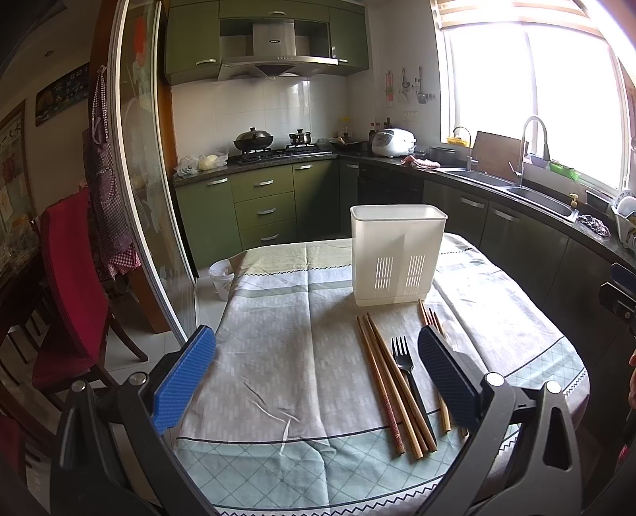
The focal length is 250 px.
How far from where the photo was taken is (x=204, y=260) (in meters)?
1.769

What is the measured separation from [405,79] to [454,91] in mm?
442

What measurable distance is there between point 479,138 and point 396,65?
1005mm

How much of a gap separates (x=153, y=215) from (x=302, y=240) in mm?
1331

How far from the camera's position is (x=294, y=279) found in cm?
48.8

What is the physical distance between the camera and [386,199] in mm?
1487

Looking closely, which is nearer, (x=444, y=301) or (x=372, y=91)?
(x=444, y=301)

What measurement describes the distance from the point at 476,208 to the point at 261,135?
5.045ft

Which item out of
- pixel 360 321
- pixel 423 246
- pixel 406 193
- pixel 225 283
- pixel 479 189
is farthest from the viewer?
pixel 225 283

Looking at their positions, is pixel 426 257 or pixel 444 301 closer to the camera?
pixel 426 257

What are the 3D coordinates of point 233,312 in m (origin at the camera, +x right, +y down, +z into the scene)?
(-0.144, 0.091, 0.404)

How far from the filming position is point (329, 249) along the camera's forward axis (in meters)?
0.590

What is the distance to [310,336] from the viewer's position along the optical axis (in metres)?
0.354

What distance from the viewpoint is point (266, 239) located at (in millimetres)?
1925

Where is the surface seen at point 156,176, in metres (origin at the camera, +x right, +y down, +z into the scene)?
(-0.837, -0.438, 1.031)

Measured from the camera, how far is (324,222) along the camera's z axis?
208.8 centimetres

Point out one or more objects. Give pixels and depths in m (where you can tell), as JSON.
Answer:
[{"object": "red chair", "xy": [75, 286]}, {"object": "glass sliding door", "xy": [146, 198]}, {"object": "white plastic utensil holder", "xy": [397, 254], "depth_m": 0.350}, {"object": "black plastic fork", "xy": [405, 369], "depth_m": 0.284}]

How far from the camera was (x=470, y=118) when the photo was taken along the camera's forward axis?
1279 millimetres
